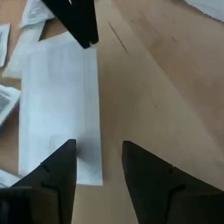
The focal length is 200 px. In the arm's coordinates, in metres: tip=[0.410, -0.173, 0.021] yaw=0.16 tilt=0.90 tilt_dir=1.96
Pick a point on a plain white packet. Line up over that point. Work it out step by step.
Plain white packet: at (60, 106)
Going straight down, the gripper lands at: (102, 149)
Error right in the picture ≈ -0.024 m
Error up in the picture ≈ 0.028 m
Picture right, in the arm's axes = (cos(yaw), sin(yaw)) = (cos(0.16), sin(0.16)) = (0.987, 0.159)
Picture up, in the arm's axes = (-sin(yaw), cos(yaw)) = (-0.159, 0.987)
Move = error right * picture right + error up * picture up = -0.024 * (0.987, 0.159) + 0.028 * (-0.159, 0.987) = (-0.028, 0.024) m
New position = tip + move = (0.410, -0.173) + (-0.028, 0.024) = (0.382, -0.149) m
Length of the move = sqrt((-0.028)^2 + 0.024^2) = 0.037 m
Lined up already (within 0.02 m)? 0.037 >= 0.02, so no
